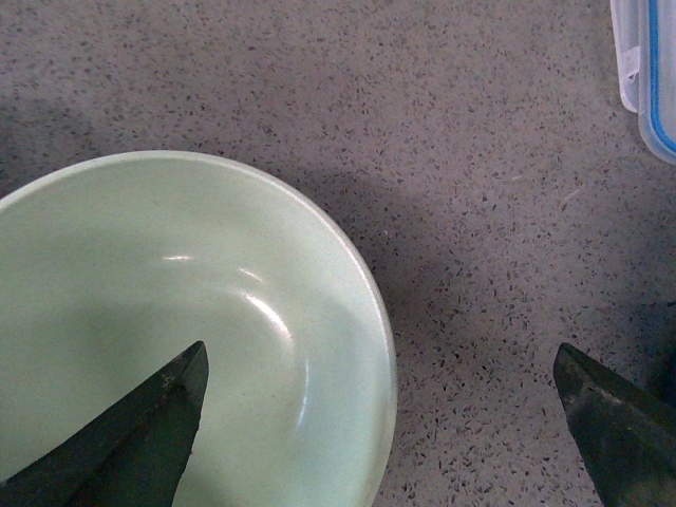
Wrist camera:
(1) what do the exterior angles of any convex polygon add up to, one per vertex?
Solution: They always add up to 360 degrees.
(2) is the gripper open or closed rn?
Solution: open, jaws wide apart
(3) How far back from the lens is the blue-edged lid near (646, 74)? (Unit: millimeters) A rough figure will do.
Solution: roughly 221 millimeters
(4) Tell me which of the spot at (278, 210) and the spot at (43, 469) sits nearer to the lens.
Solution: the spot at (43, 469)
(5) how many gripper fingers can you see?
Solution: two
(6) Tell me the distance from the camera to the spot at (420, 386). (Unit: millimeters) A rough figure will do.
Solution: roughly 172 millimeters
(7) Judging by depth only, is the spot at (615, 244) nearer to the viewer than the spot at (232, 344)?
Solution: no
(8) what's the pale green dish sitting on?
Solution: It's on a grey speckled surface.
